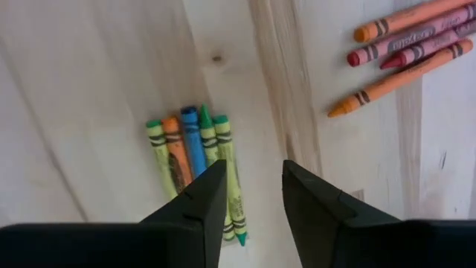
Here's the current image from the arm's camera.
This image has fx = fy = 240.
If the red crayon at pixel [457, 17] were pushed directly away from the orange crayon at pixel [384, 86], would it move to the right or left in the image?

Right.

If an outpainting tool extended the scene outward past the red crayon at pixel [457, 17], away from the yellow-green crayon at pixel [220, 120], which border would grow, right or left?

Right.

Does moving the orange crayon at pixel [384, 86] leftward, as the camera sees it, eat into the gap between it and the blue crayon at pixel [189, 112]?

Yes.

